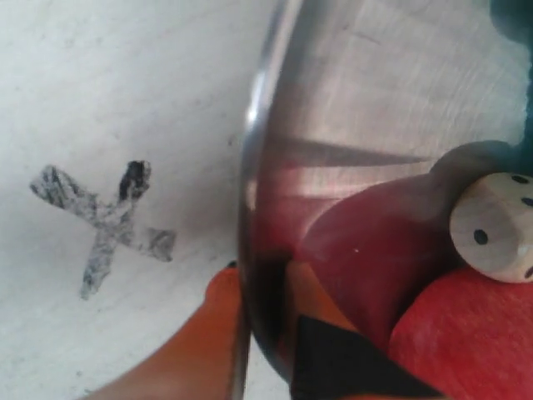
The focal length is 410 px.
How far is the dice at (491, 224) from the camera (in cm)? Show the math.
Real span ≈ 3.6 cm
Edge pixels: (491, 175), (491, 277)
Span in pixels = 277 - 175 = 102 px
Depth = focal length * real span / span in pixels = 410 * 3.6 / 102 = 14.5 cm
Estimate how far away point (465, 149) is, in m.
0.150
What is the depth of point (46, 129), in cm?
9.8
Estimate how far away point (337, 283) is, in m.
0.143
